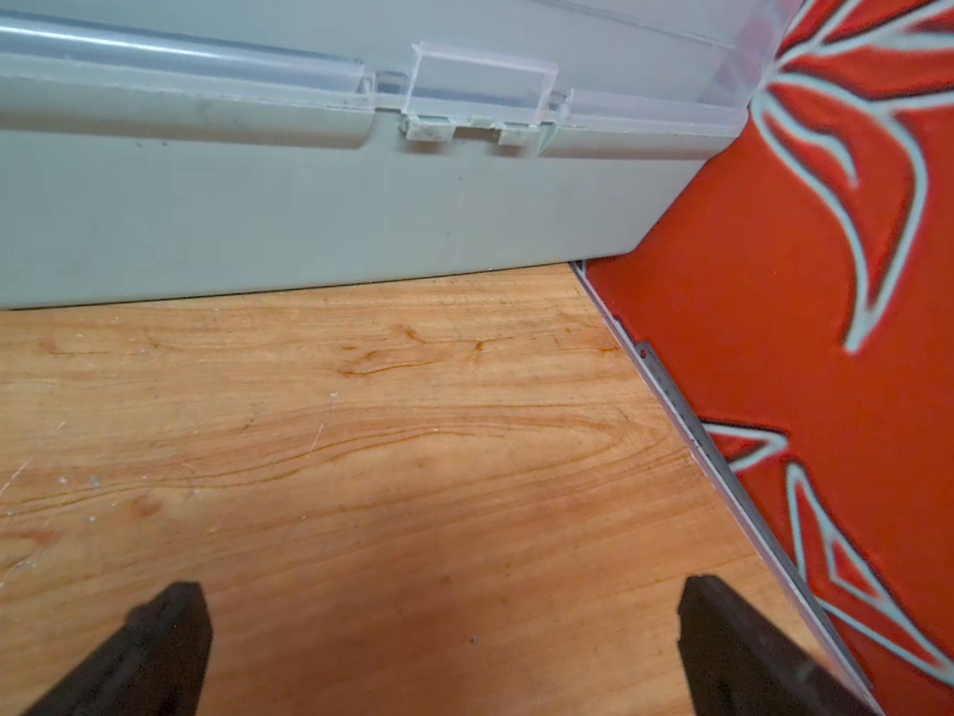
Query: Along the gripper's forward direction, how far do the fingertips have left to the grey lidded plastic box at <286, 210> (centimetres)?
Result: About 15.9 cm
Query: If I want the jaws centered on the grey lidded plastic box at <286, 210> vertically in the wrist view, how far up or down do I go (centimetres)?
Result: 2.8 cm up
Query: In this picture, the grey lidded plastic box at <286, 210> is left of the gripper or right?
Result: Left
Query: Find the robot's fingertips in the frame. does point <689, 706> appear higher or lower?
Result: Lower
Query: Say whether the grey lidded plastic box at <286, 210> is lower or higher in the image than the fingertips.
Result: Higher
